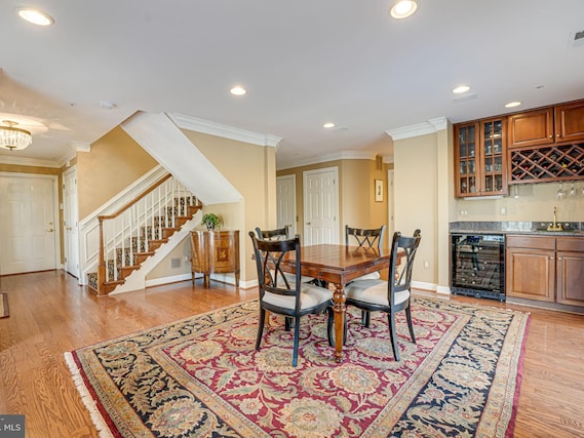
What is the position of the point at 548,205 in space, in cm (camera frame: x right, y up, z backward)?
(334, 17, -396)

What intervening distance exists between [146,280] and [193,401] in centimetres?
335

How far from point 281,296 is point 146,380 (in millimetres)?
1088

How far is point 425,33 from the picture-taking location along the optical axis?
2.13m

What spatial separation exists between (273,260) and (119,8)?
1979 mm

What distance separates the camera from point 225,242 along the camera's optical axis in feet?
14.7

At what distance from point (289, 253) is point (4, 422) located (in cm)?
210

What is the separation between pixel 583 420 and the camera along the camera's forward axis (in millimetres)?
1660

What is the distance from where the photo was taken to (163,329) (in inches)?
112

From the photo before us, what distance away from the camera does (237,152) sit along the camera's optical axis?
455 centimetres

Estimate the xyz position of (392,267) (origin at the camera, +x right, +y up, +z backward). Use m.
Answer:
(0.75, -0.36, -2.23)

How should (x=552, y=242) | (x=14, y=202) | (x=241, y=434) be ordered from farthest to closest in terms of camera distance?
(x=14, y=202), (x=552, y=242), (x=241, y=434)

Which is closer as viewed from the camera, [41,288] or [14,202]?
[41,288]

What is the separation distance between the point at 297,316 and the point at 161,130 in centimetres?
319

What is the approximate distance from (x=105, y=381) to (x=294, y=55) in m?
2.77

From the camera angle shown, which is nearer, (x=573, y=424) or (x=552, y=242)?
(x=573, y=424)

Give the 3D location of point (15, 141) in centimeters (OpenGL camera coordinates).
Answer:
(-362, 102, -373)

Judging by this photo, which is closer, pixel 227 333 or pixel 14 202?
pixel 227 333

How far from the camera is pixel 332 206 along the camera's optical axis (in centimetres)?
652

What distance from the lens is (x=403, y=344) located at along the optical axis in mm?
2541

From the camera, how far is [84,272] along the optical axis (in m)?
4.81

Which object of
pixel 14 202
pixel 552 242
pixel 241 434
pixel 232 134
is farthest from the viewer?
pixel 14 202

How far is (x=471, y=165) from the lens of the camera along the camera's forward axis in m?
4.20
